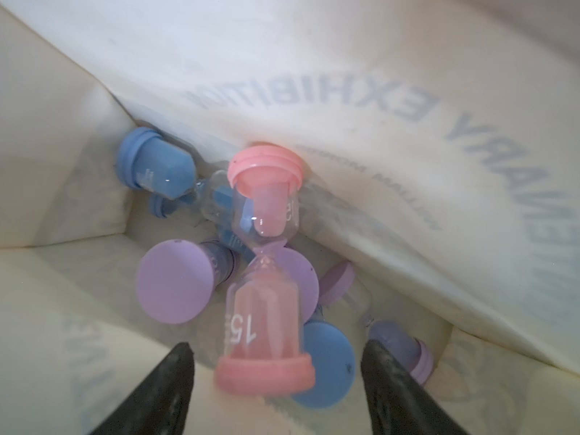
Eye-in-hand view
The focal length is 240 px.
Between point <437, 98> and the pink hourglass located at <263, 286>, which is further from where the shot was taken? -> The pink hourglass located at <263, 286>.
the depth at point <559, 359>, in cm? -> Maybe 14.5 cm.
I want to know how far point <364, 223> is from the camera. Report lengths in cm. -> Approximately 15.5 cm.
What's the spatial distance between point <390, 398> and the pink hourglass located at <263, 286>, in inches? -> Around 2.2 in, point to point.
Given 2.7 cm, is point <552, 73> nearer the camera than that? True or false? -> false
